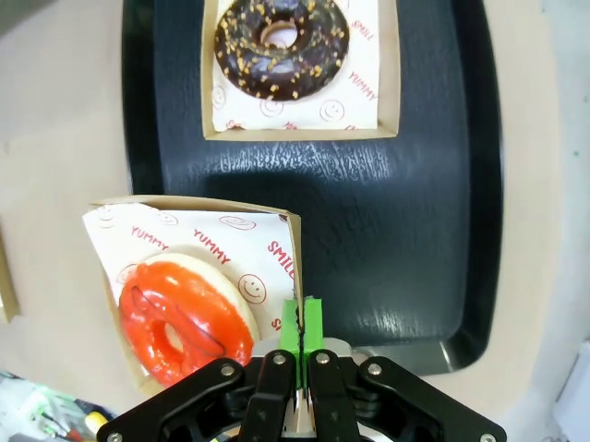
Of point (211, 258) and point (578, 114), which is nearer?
point (211, 258)

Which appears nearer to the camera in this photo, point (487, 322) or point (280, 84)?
point (280, 84)

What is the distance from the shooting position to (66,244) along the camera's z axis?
0.299 m

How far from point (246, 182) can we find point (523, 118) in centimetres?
23.4

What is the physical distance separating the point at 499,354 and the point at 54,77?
0.529 meters

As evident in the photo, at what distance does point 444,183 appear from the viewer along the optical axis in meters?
0.238

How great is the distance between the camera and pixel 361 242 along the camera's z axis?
0.256m

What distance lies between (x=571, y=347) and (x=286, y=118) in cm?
159.7

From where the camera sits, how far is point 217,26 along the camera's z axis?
0.664 ft

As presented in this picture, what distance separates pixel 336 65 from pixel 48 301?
400 millimetres

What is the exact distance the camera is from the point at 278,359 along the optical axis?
10.1 centimetres

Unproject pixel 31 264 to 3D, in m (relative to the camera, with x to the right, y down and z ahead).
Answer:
(-0.318, 0.050, 0.314)

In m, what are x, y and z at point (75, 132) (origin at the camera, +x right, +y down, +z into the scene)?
(-0.215, -0.088, 0.272)

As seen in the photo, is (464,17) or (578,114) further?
(578,114)

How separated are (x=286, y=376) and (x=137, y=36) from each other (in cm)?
27.6

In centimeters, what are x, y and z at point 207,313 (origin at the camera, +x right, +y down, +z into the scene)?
(-3.7, 3.9, 13.6)

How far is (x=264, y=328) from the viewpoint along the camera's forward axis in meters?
0.155

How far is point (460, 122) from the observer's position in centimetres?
22.7

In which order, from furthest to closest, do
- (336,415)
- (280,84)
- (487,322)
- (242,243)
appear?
(487,322) > (280,84) > (242,243) > (336,415)

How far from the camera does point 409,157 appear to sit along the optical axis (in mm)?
238

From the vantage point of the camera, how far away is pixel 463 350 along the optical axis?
0.819 feet

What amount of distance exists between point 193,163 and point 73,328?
0.260m

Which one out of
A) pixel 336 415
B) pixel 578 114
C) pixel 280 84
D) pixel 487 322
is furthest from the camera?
pixel 578 114
